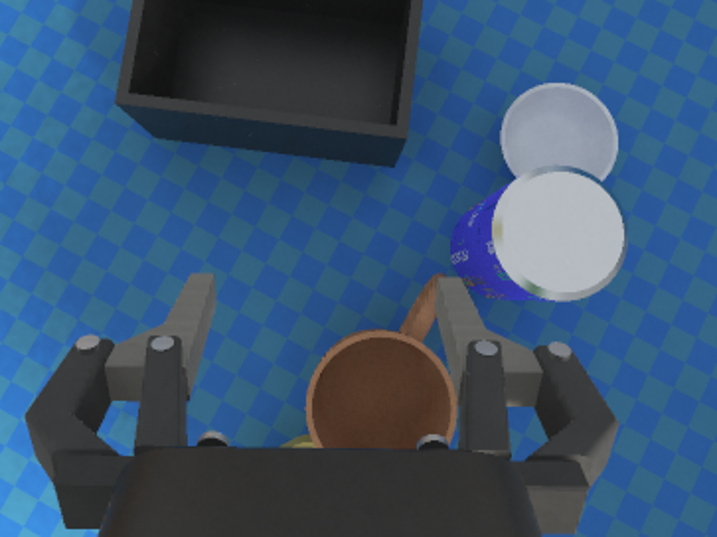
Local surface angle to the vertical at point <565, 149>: 90 degrees
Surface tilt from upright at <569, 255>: 90 degrees
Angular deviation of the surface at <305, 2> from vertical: 0 degrees
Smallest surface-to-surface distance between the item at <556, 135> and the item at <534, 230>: 0.7 centimetres
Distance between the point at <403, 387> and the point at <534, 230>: 15.4 centimetres
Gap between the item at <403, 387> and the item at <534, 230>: 1.3 centimetres
